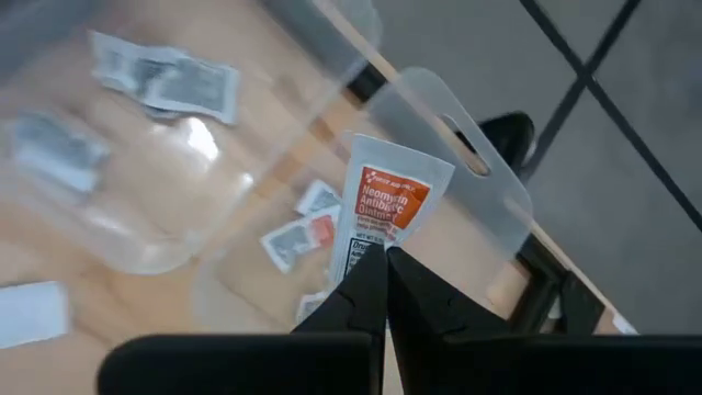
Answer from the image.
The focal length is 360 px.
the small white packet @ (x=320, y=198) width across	2.8 cm
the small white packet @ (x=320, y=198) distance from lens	27.2 cm
